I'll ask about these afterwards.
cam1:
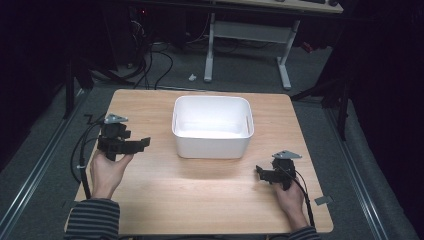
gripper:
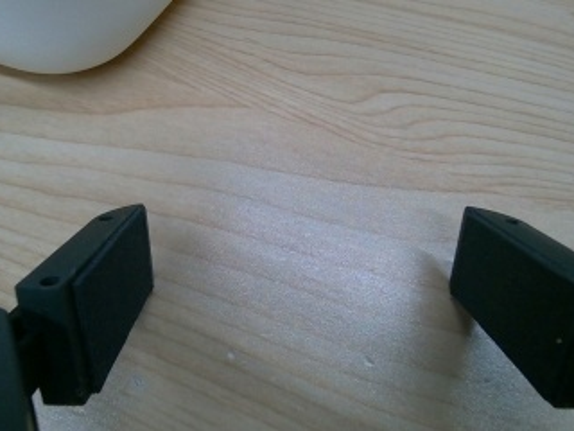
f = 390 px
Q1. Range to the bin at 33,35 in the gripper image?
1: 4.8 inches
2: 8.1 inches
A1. 1

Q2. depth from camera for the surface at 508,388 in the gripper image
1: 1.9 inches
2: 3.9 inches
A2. 2

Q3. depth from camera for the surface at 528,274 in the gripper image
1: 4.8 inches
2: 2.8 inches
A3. 2

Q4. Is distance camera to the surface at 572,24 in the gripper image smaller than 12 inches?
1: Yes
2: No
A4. 1

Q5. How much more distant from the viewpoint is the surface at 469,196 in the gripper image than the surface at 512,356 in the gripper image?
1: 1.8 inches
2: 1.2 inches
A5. 1

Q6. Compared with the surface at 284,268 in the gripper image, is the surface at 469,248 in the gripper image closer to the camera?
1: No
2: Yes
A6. 2

